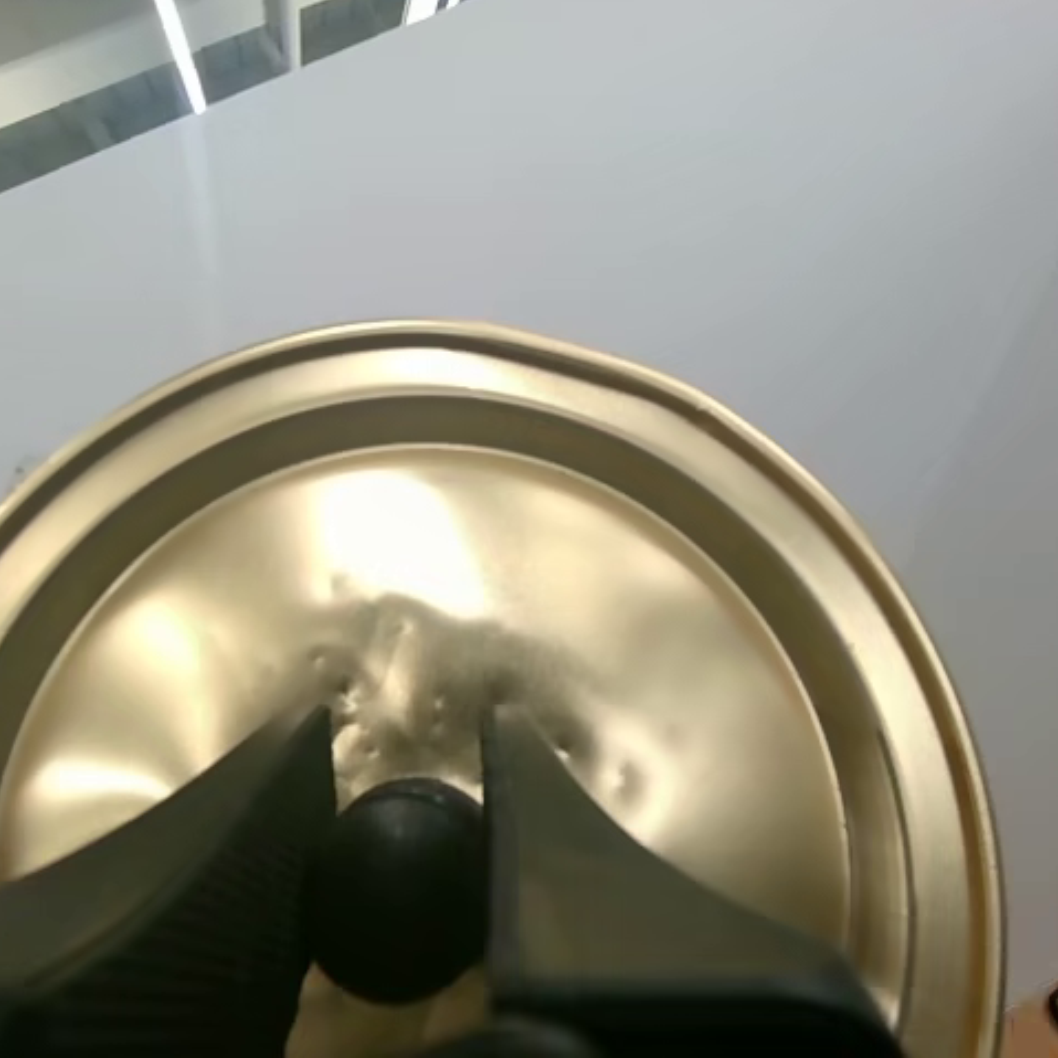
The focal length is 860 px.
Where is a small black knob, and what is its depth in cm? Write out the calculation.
Pixel: (398, 882)
Edges: (397, 780), (397, 1003)
Span in pixels = 1003 − 780 = 223 px
Actual span ≈ 2.6 cm
Distance from the camera = focal length × actual span ÷ span in pixels = 860 × 2.6 ÷ 223 = 10.0 cm
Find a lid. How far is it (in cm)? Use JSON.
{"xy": [436, 522], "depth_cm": 14.1}
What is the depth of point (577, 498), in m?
0.143
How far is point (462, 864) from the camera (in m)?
0.107
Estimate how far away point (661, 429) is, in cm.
13.7
